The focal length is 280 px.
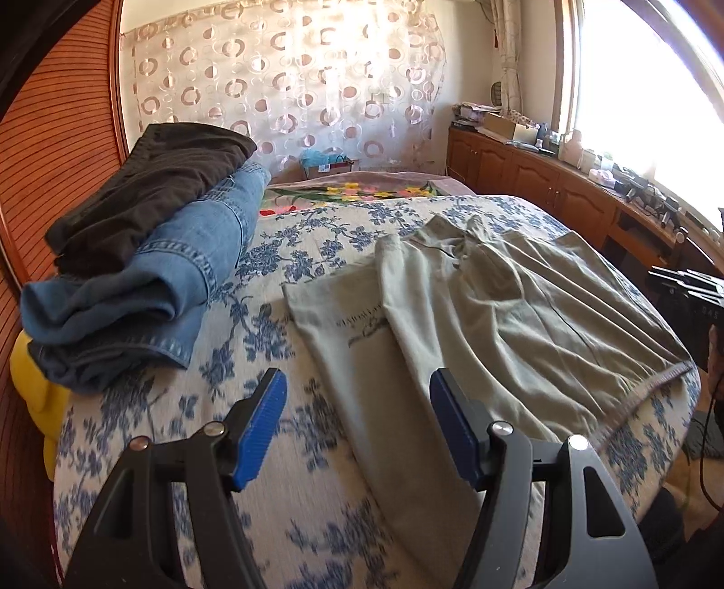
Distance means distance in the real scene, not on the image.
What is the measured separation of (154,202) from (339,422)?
177 mm

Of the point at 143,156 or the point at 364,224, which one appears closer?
the point at 143,156

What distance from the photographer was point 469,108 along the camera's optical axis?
1604mm

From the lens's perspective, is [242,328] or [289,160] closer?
[242,328]

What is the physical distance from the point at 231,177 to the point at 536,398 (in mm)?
315

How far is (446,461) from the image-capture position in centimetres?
12.7

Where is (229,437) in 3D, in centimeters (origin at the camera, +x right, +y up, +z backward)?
(-3.9, -4.1, -7.0)

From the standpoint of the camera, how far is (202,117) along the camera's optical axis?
4.441ft

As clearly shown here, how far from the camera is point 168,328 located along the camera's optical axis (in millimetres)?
150

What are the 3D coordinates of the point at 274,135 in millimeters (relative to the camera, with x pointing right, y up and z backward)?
(-595, 1146, -1618)

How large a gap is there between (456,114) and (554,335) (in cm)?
228.2

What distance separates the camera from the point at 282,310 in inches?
8.77

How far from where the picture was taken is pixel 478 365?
6.41 inches

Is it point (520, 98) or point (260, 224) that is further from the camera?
point (520, 98)

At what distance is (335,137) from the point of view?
1.751m

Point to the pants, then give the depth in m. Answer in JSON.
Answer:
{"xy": [511, 326], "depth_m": 0.195}

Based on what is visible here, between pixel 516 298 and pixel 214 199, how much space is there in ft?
0.855

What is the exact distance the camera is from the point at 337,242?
0.303m
